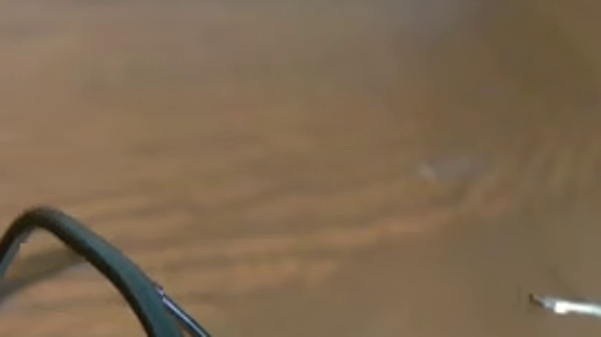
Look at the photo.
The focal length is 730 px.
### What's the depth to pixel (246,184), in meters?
0.421 m

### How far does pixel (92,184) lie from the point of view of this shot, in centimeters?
35.9 cm

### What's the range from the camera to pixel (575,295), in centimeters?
57.2 cm

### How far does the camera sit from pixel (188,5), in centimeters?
46.8 cm

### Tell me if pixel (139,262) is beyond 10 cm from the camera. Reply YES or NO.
YES

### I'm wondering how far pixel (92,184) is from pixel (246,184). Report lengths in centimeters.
9.6 cm

